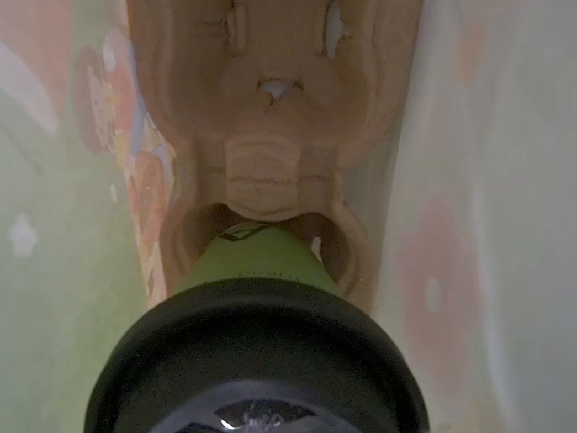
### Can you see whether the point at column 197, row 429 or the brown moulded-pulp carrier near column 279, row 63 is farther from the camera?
the brown moulded-pulp carrier near column 279, row 63

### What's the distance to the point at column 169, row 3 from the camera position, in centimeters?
I'd estimate 12.8 centimeters.

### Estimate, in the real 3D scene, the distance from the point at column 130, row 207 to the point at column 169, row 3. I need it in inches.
That's roughly 3.9 inches.

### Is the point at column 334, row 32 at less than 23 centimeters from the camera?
Yes.

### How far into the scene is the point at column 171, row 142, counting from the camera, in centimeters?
About 13.7 centimeters from the camera.

